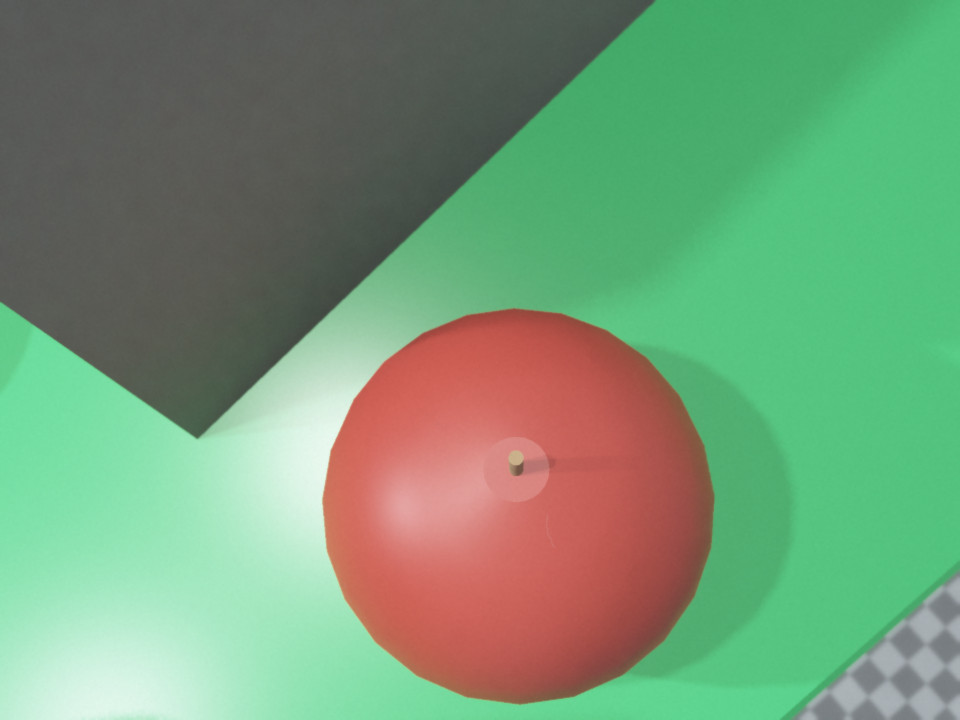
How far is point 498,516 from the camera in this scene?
0.582 feet

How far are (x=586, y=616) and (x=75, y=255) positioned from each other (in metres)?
0.10

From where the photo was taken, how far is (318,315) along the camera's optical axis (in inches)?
10.34

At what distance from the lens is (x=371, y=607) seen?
19.2 centimetres

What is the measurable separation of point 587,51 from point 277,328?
0.11 m

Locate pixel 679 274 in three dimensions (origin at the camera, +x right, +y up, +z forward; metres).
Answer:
(0.052, 0.022, 0.267)

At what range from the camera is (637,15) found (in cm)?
28.7

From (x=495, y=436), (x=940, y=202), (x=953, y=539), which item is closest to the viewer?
(x=495, y=436)

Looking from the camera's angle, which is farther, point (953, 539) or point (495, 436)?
point (953, 539)

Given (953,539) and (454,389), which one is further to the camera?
(953,539)

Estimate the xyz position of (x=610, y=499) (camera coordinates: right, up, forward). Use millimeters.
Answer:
(23, -24, 179)

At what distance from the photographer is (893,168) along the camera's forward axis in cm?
27.3

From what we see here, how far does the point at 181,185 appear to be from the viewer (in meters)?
0.18

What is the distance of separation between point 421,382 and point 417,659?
0.169 feet

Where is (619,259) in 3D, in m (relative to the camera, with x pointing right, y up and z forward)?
(0.036, 0.026, 0.269)

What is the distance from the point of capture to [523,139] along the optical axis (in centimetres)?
28.0

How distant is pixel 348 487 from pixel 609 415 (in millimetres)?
50

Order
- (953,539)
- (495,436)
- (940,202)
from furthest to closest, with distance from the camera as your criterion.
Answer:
(940,202) > (953,539) > (495,436)

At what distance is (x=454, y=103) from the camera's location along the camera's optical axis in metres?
0.24

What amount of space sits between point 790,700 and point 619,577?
84 mm

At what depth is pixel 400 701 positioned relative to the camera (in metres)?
0.24

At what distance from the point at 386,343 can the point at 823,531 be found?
0.12m
